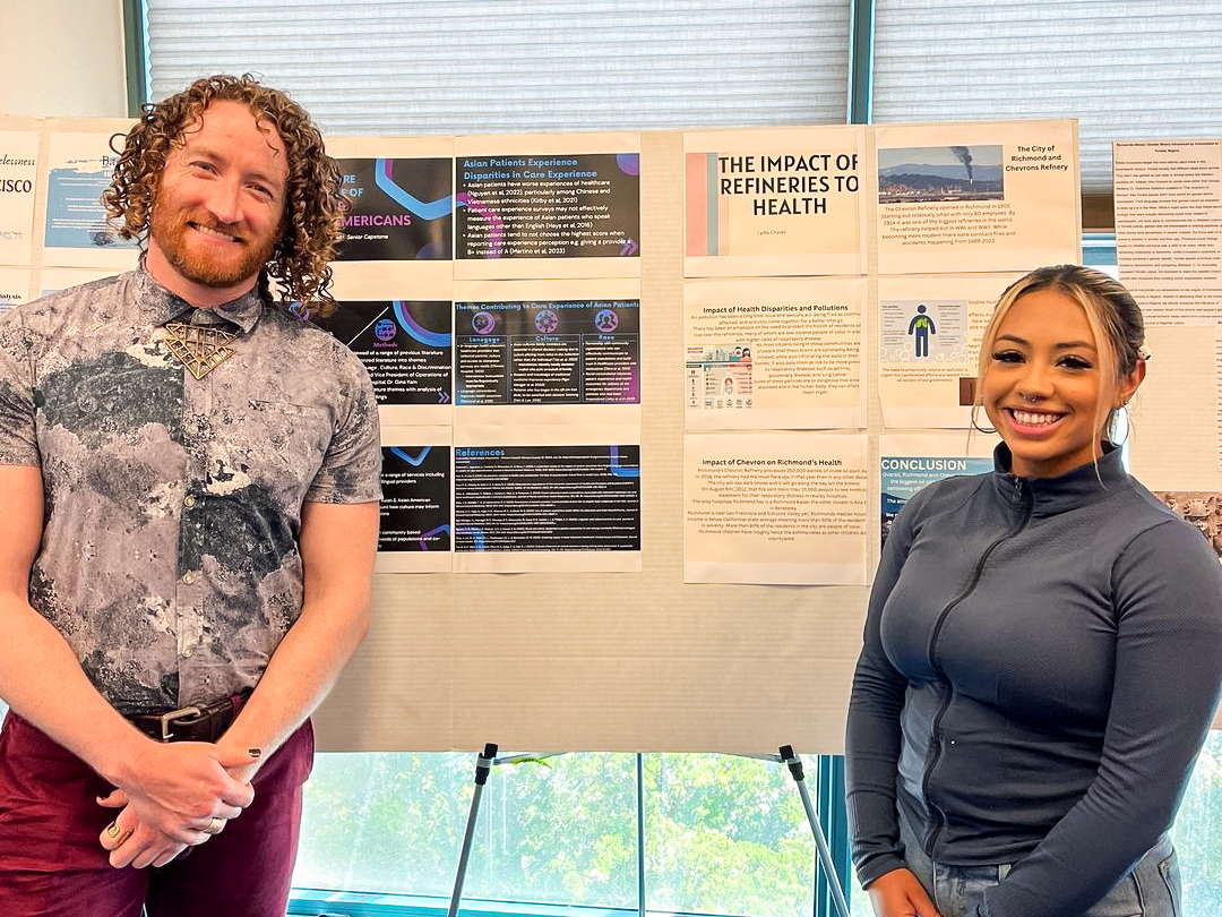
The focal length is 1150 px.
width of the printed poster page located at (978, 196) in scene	0.29 m
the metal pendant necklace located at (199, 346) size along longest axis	0.08 m
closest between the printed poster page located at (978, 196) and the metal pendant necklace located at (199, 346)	The metal pendant necklace
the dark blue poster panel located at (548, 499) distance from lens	1.67 m
